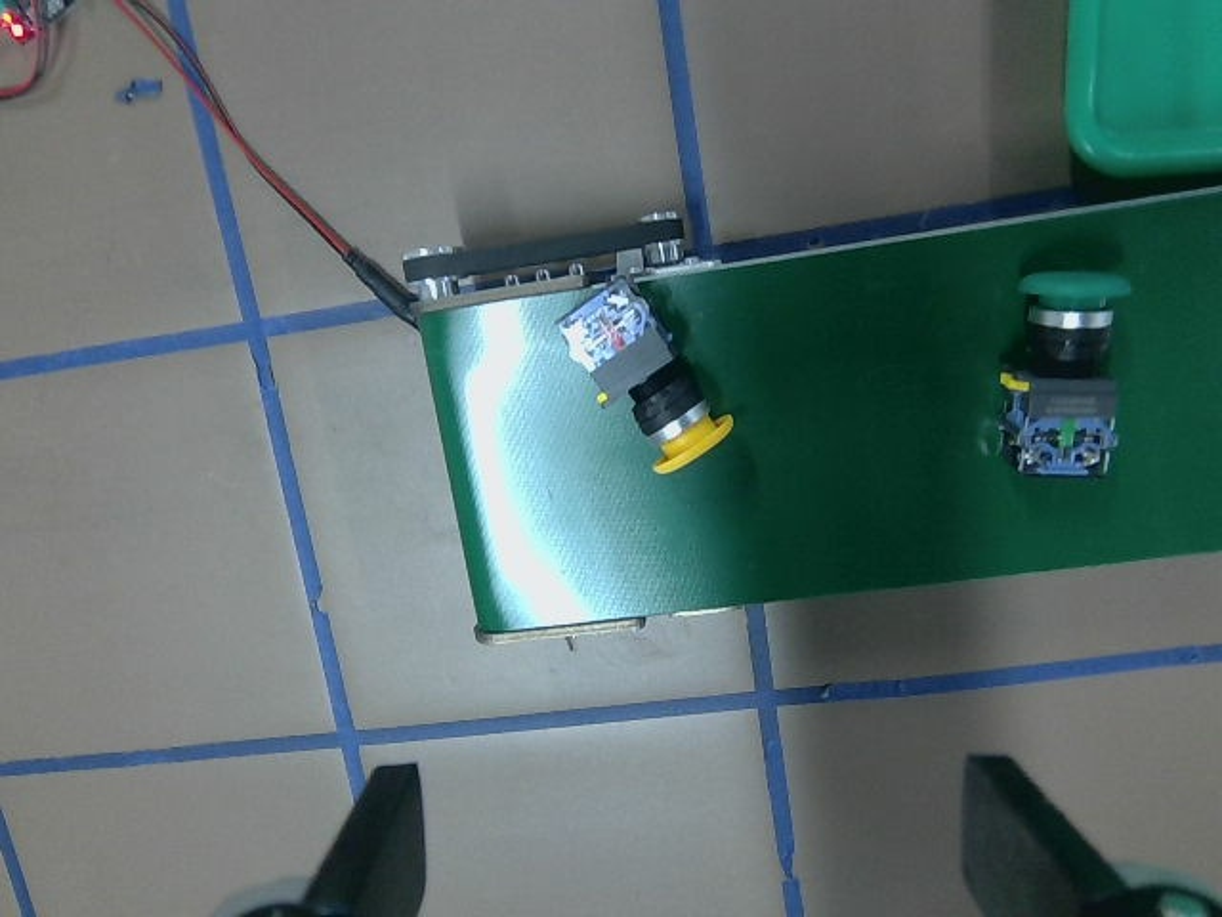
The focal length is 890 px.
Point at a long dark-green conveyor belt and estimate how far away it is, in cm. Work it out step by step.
Pixel: (860, 476)
Edges: (820, 252), (867, 589)
Size in the image = √((867 - 820)² + (589 - 252)²) = 340 px
Real size ≈ 14.6 cm
Depth = focal length · real size / size in the image = 890 · 14.6 / 340 = 38.2 cm
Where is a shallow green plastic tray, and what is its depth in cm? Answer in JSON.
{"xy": [1142, 62], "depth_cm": 39.6}
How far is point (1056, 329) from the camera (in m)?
0.35
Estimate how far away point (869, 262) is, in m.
0.36
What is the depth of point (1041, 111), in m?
0.41
